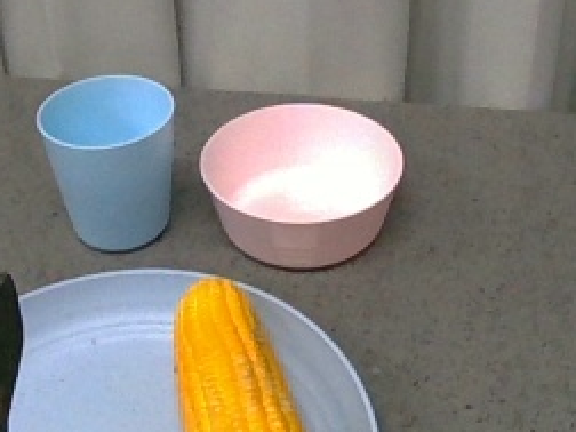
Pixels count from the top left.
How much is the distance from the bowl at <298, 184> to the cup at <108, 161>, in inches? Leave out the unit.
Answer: 5.6
